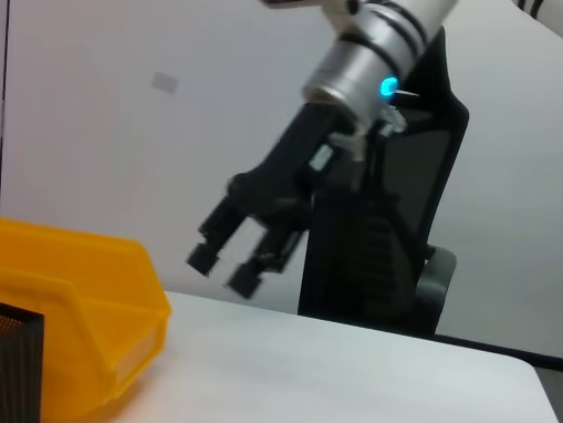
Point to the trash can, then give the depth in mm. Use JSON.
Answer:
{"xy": [66, 310], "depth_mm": 484}

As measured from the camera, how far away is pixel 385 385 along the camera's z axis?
2.180 ft

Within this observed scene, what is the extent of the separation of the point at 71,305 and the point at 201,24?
45.2 centimetres

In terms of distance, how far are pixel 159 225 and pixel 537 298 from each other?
2.08 m

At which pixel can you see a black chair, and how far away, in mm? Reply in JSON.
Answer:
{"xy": [386, 244], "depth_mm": 1692}

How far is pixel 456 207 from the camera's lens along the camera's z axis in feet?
8.29

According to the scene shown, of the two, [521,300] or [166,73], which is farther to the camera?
[521,300]

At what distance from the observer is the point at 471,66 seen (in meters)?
2.41

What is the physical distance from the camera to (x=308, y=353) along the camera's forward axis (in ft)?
2.35

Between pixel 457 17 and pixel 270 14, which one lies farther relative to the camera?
pixel 457 17

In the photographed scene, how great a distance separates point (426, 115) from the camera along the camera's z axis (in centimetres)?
170.1

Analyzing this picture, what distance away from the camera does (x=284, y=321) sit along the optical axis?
80.5cm

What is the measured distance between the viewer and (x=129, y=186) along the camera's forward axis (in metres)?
0.87

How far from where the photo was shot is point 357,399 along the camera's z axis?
2.054ft

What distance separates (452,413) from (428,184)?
3.628ft

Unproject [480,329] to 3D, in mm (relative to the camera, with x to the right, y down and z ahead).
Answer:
(780, 463, 2628)

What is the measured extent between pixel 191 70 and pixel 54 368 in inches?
17.50

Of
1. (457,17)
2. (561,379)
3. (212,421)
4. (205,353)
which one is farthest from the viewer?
(561,379)

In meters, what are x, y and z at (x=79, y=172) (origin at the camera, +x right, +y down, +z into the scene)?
(-0.259, -0.050, 0.872)
